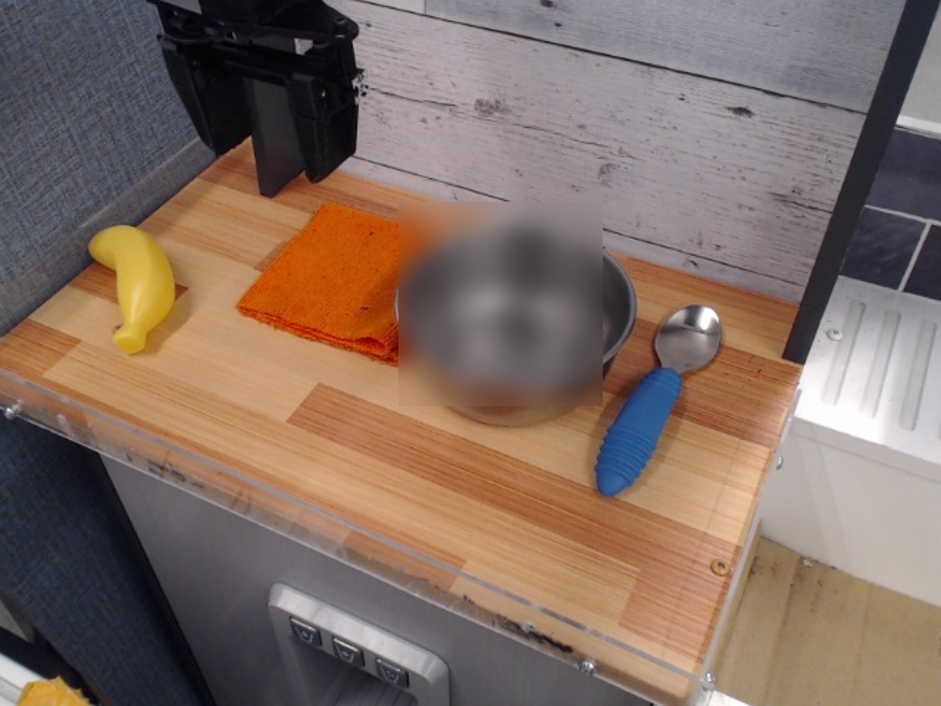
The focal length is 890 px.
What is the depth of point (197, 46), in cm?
37.3
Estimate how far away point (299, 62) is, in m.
0.355
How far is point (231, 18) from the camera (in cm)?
34.3
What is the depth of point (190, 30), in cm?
37.2
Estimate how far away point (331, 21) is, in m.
0.337
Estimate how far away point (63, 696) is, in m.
0.255
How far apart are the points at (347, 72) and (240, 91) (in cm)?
8.0
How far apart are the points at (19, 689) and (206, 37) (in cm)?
26.1
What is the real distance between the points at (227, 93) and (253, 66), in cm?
3.7
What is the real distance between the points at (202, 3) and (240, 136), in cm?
7.3
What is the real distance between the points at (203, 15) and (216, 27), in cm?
0.9
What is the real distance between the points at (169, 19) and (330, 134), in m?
0.084
